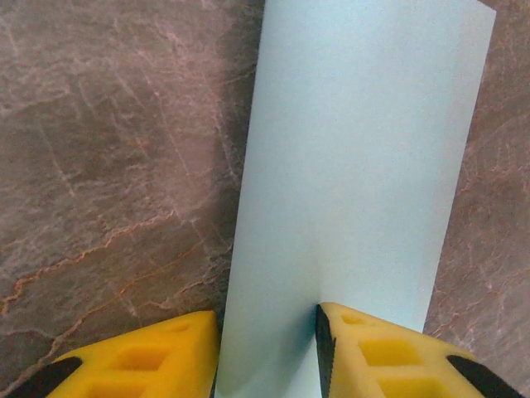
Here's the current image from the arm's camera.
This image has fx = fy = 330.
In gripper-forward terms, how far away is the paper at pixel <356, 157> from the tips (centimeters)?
2.9
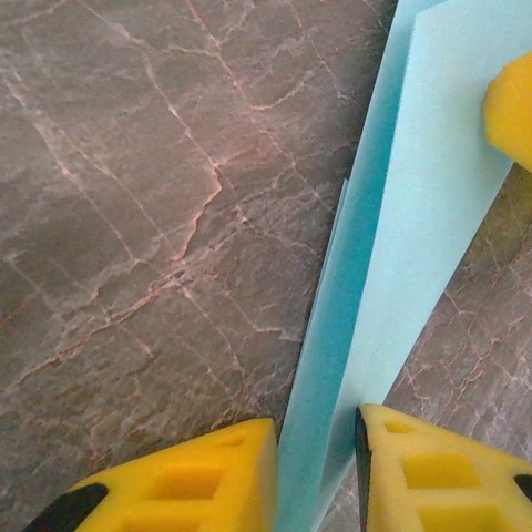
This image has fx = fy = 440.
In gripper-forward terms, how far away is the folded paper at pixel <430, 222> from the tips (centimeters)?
3.4
